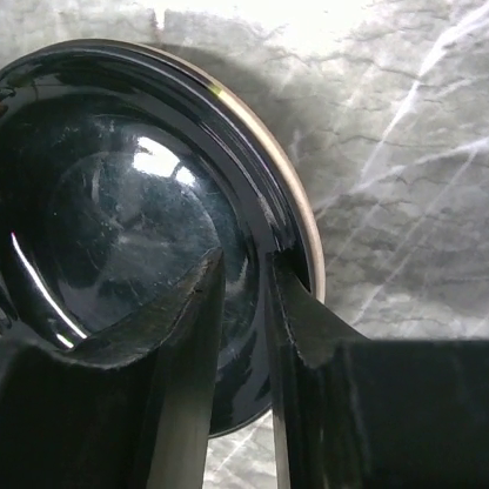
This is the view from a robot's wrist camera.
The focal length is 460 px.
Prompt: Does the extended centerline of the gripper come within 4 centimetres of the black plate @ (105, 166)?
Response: no

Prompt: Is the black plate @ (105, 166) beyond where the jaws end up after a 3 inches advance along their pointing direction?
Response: no

